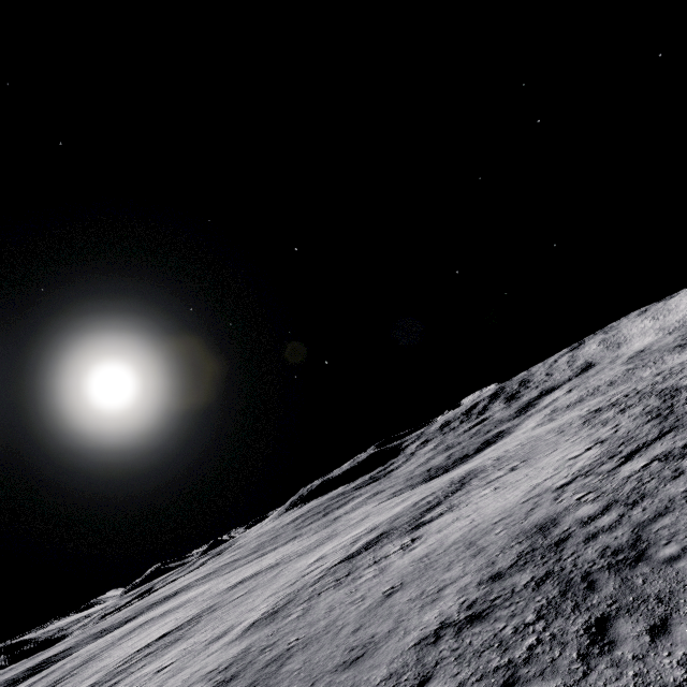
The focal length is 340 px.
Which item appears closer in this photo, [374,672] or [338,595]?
[374,672]

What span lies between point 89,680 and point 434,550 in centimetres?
3360

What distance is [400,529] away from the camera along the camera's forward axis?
23.3 meters

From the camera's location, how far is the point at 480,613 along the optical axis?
9.20 meters

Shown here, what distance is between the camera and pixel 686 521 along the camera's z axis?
27.9ft

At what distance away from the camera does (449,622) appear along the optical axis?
9.56m

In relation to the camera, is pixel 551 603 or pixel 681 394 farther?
pixel 681 394

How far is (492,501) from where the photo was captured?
60.5 feet

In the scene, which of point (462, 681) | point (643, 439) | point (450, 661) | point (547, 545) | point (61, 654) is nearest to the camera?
point (462, 681)

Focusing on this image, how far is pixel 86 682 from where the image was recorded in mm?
28234

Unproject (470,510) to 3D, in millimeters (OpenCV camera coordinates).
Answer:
(7024, 9218, 18969)

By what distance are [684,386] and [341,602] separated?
24573 millimetres

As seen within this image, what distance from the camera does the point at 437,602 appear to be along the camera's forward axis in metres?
10.9

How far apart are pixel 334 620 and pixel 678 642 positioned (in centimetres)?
1168

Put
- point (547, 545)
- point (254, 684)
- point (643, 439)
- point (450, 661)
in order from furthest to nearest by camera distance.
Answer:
point (643, 439), point (254, 684), point (547, 545), point (450, 661)

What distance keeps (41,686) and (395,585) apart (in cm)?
5117

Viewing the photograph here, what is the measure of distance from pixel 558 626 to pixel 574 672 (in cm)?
130

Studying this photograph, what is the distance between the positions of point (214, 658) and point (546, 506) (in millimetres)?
17586

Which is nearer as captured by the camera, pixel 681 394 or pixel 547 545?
pixel 547 545

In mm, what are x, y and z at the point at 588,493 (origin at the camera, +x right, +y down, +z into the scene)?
(9316, 5688, 13047)

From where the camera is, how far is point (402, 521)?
2600 centimetres

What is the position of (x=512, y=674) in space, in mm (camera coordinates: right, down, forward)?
(3368, 6598, 6844)

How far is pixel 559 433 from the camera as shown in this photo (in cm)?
2889
